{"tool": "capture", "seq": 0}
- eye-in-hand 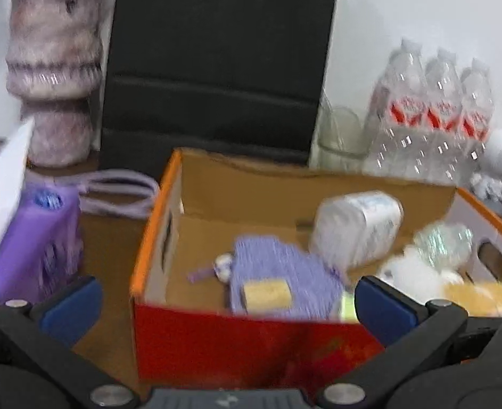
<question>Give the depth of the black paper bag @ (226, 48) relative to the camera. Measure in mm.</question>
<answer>~425 mm.</answer>
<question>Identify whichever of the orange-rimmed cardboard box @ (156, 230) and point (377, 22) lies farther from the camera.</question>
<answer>Point (377, 22).</answer>
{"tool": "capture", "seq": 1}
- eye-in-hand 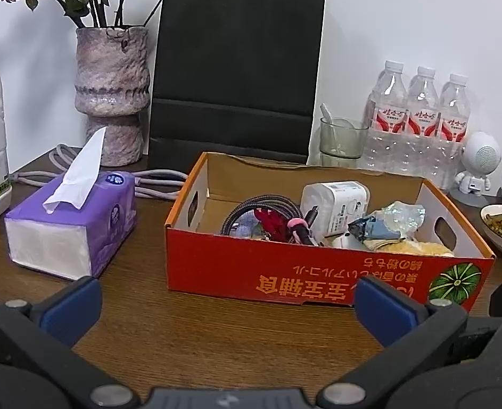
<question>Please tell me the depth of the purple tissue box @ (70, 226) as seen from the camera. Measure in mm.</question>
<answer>~341 mm.</answer>
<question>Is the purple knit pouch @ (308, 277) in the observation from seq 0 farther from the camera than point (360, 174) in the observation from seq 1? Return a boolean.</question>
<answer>False</answer>
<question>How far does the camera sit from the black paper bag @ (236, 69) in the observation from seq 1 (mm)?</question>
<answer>~582 mm.</answer>
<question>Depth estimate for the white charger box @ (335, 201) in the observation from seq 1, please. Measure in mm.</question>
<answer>~480 mm.</answer>
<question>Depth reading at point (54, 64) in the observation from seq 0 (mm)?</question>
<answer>~411 mm.</answer>
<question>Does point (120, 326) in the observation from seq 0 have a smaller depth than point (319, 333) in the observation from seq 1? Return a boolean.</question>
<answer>True</answer>
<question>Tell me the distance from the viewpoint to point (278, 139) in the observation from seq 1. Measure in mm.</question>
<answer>~614 mm.</answer>
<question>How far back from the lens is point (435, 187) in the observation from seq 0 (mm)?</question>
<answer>~426 mm.</answer>
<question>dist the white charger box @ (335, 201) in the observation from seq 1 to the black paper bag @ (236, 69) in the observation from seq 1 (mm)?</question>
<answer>~257 mm.</answer>
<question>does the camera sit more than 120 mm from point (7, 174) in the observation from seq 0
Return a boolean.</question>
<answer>True</answer>
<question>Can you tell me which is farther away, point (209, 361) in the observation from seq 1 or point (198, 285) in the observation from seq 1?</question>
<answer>Point (198, 285) in the observation from seq 1.</answer>
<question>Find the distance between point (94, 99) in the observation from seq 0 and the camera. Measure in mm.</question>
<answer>~499 mm.</answer>
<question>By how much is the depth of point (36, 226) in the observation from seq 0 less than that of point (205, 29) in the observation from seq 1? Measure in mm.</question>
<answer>328 mm.</answer>
